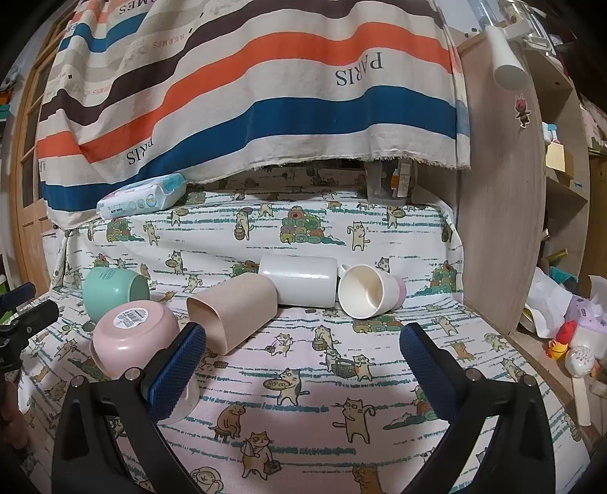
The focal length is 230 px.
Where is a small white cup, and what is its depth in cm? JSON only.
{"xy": [304, 280], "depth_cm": 32.4}
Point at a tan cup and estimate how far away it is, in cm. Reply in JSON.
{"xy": [235, 307], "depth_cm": 24.6}
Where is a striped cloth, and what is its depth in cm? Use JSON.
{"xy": [209, 89], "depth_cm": 33.6}
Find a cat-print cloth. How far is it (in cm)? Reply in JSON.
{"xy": [319, 404], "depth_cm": 18.2}
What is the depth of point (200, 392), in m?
0.18
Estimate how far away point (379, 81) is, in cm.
26.4
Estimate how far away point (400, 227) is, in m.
0.40
